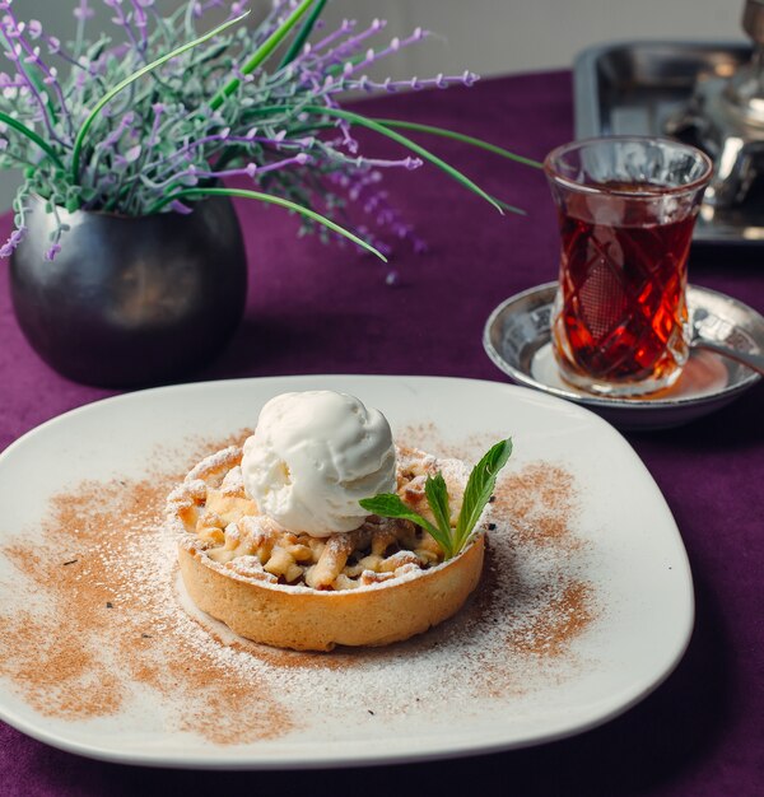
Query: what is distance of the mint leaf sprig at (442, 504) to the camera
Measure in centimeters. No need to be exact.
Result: About 60 centimeters.
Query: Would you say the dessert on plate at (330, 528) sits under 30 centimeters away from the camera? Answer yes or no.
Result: no
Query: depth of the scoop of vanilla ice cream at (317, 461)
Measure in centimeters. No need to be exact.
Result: Its depth is about 59 centimeters.
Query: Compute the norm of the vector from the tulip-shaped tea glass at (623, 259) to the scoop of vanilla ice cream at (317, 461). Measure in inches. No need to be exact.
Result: That's roughly 7 inches.
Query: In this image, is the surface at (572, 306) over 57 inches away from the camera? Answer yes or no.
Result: no
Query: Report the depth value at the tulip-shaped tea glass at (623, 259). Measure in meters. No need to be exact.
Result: Estimated at 0.71 meters.
